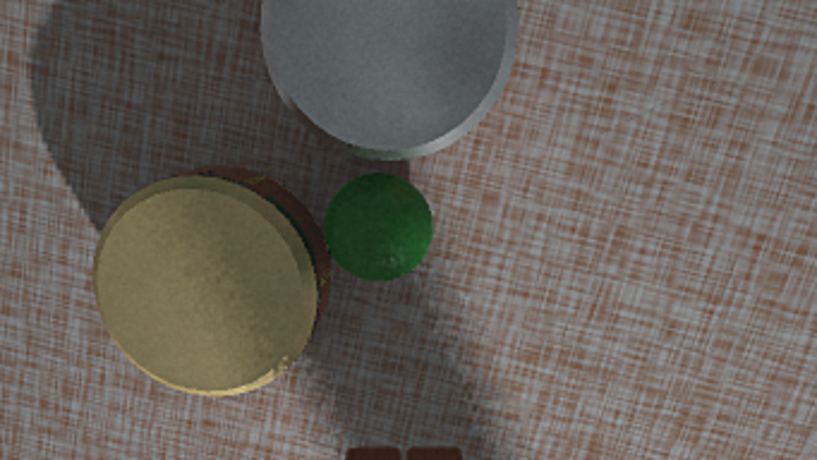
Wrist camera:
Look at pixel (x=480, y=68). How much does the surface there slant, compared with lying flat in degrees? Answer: About 0°
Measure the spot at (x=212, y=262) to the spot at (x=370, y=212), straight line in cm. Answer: About 6.1 centimeters
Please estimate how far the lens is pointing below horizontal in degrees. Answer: About 76°
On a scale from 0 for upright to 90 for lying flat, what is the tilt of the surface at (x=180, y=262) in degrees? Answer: About 90°
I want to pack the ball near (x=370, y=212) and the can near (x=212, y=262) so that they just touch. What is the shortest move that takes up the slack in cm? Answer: About 0.5 centimeters
